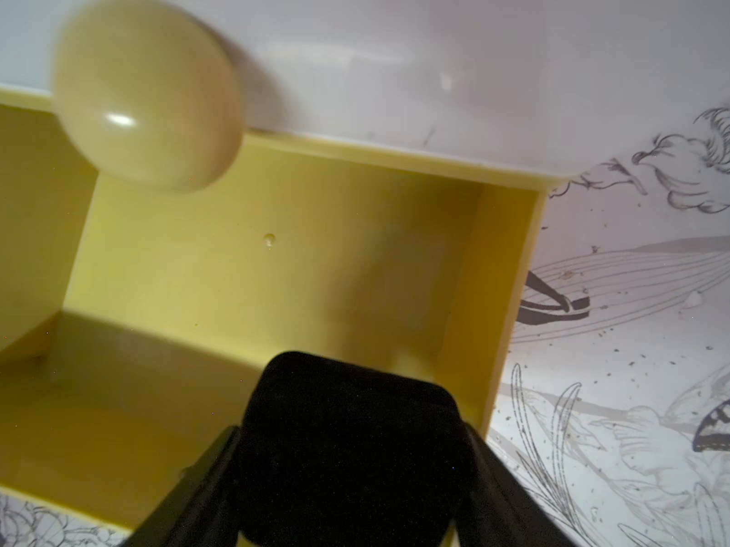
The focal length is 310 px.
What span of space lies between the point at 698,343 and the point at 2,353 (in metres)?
0.316

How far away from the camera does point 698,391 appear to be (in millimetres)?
160

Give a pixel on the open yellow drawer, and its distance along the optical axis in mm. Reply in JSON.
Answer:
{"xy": [203, 265], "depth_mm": 147}

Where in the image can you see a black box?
(345,416)

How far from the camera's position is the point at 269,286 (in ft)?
0.484

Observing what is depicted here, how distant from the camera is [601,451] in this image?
6.23 inches

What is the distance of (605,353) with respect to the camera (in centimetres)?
16.0

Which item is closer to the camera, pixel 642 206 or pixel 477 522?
pixel 477 522

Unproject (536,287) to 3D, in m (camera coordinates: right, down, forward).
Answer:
(0.086, 0.006, 0.160)

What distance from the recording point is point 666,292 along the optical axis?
0.529 ft

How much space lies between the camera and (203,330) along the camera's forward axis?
14.5 centimetres

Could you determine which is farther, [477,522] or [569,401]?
[569,401]

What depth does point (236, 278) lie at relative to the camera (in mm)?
147

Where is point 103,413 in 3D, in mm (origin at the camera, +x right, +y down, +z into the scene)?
(-120, 60, 136)

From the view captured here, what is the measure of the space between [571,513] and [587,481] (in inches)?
0.65

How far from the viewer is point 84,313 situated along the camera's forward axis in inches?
5.63

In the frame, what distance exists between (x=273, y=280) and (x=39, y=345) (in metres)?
0.111

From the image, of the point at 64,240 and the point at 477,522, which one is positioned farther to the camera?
the point at 64,240

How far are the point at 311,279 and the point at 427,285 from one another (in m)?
0.056
